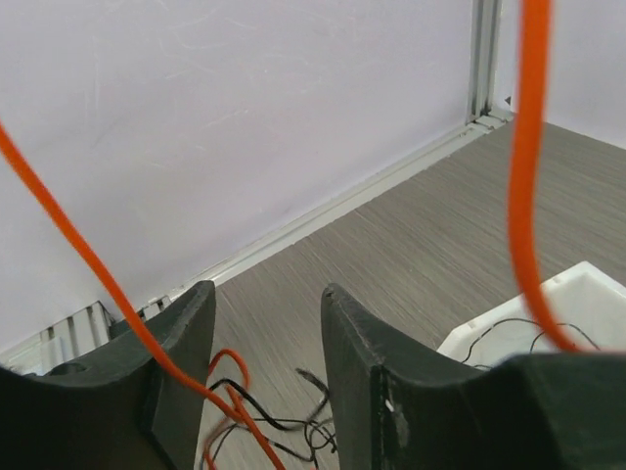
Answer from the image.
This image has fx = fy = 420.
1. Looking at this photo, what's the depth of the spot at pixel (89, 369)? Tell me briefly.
6.9 centimeters from the camera.
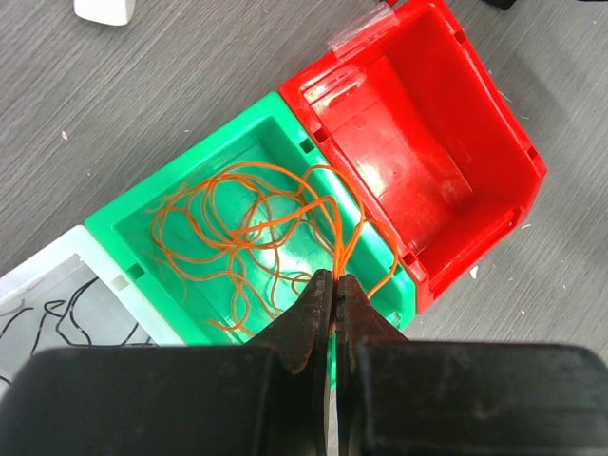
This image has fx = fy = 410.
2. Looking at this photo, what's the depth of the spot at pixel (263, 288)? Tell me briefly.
30.2 centimeters from the camera.
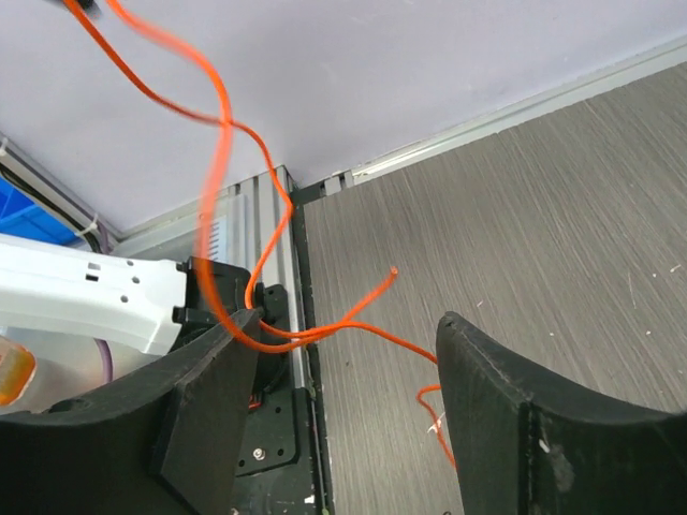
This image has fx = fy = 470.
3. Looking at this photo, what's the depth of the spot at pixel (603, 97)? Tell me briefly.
52.9 centimeters from the camera.
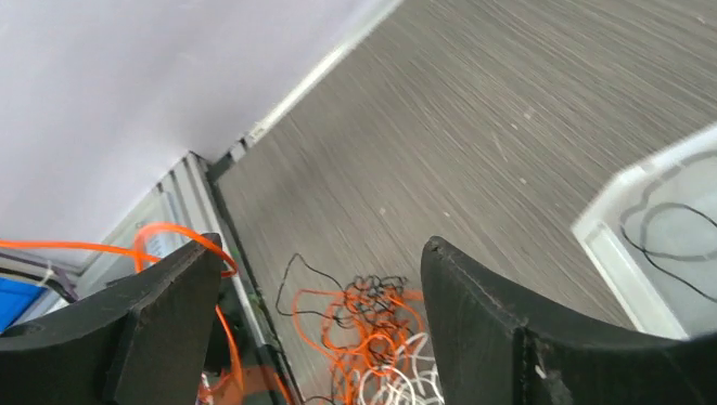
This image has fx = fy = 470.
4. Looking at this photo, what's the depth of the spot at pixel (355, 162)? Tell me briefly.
52.6 centimeters from the camera.
